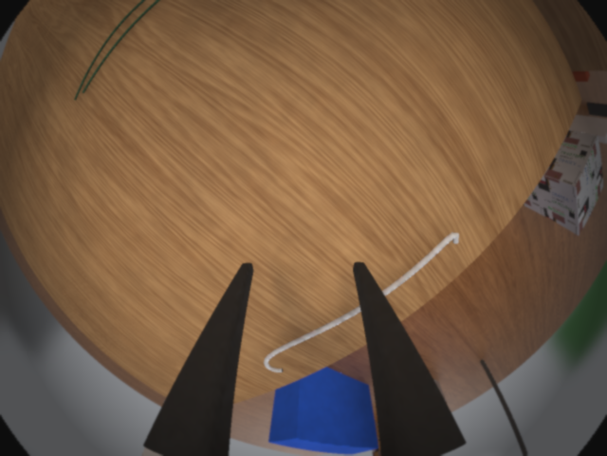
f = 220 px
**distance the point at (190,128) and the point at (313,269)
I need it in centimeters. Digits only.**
15.0

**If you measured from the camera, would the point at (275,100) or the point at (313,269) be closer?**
point at (275,100)

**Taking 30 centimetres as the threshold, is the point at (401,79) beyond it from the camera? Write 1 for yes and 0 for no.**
0

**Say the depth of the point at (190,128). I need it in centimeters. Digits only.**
14.1

